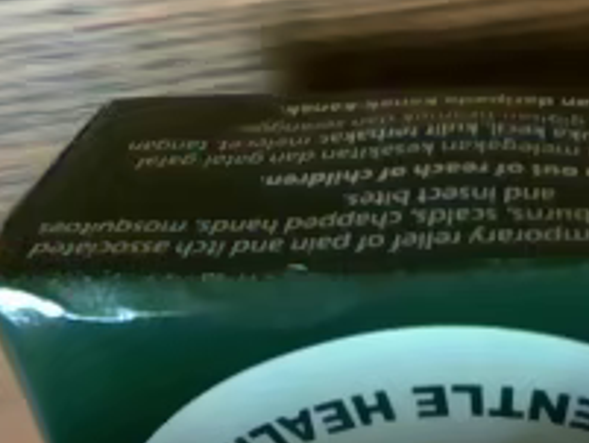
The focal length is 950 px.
Q: distance camera point (335, 420)
A) 5.7 inches
B) 2.6 inches
A: B)
Q: distance from camera to point (367, 74)?
A) 1.6 inches
B) 2.4 inches
C) 3.7 inches
A: C)
Q: the camera and point (405, 74) less than 5 inches apart?
A) Yes
B) No
A: A)
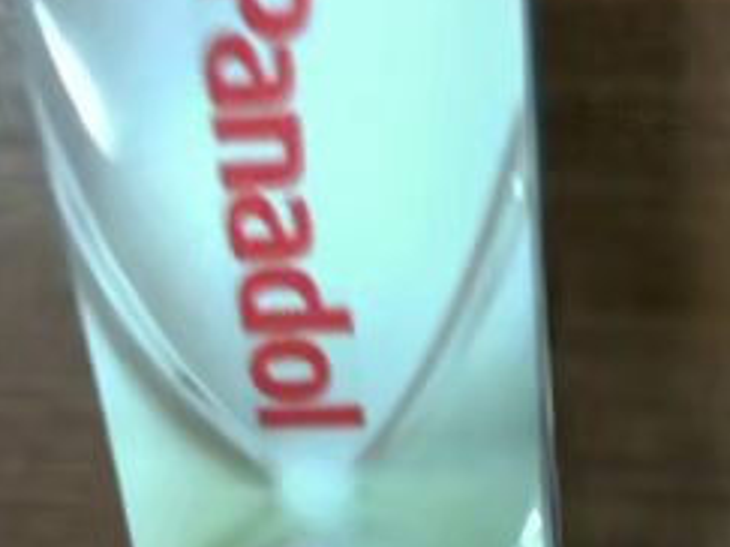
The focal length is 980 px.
Q: distance camera point (307, 452)
A) 6.7 inches
B) 4.3 inches
A: B)
Q: distance from camera to point (196, 458)?
A) 4.5 inches
B) 2.4 inches
A: A)
Q: the camera and point (118, 121) less than 8.7 inches apart?
A) No
B) Yes
A: B)
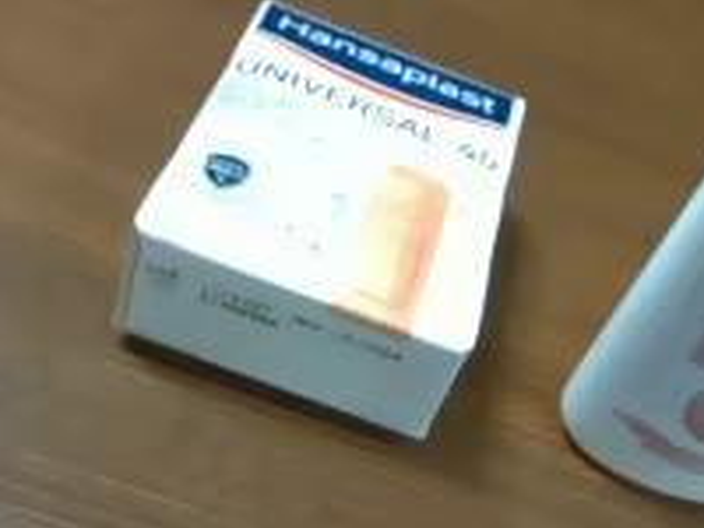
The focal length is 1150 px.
Q: distance camera point (431, 469)
A) 10.9 inches
B) 5.9 inches
A: A)
Q: distance from camera to point (234, 371)?
A) 17.2 inches
B) 4.7 inches
C) 7.2 inches
D) 11.1 inches
A: D)
Q: the camera and point (195, 12) less than 30 inches apart?
A) Yes
B) No
A: A)
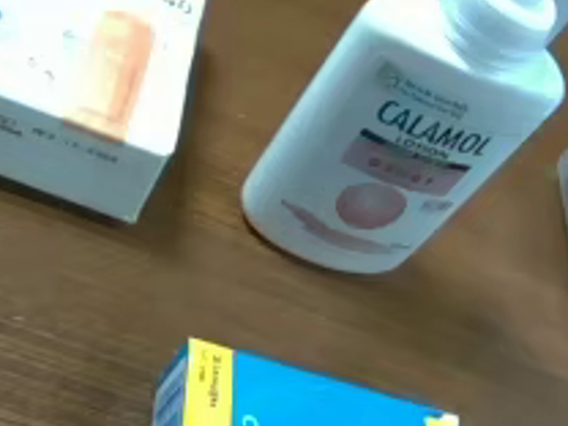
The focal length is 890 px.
Q: distance camera point (309, 121)
A) 10.6 inches
B) 20.2 inches
A: A)
Q: distance from camera to point (514, 124)?
A) 22.0 inches
B) 10.1 inches
A: B)
Q: the camera and point (427, 121) less than 20 inches apart?
A) Yes
B) No
A: A)
